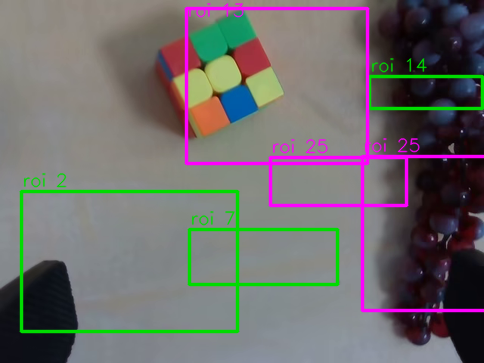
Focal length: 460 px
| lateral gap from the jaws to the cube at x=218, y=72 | 1.6 cm to the left |
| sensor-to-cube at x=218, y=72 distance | 26.4 cm |
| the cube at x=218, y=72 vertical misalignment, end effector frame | 2.5 cm up |
